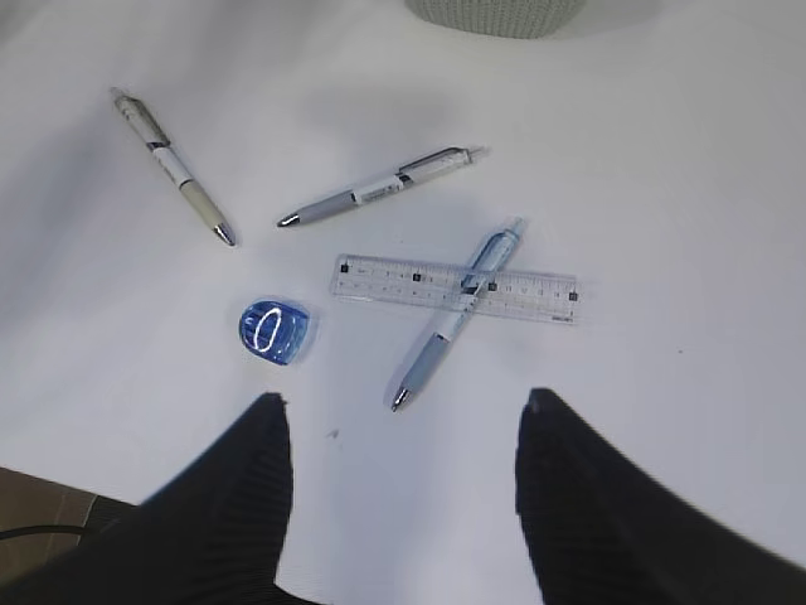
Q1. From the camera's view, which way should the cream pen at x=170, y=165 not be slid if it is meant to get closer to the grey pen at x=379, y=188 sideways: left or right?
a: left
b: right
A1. a: left

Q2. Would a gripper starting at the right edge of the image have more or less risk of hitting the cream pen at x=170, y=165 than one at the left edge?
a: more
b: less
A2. b: less

